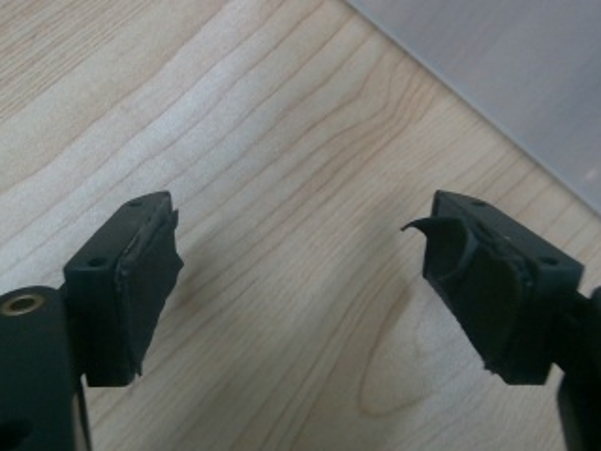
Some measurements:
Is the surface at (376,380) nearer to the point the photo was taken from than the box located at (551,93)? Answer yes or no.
Yes
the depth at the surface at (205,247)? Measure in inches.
4.4
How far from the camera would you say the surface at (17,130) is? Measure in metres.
0.115
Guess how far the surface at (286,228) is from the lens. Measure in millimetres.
115
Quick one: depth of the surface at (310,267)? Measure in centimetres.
11.3
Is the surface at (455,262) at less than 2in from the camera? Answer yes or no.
No
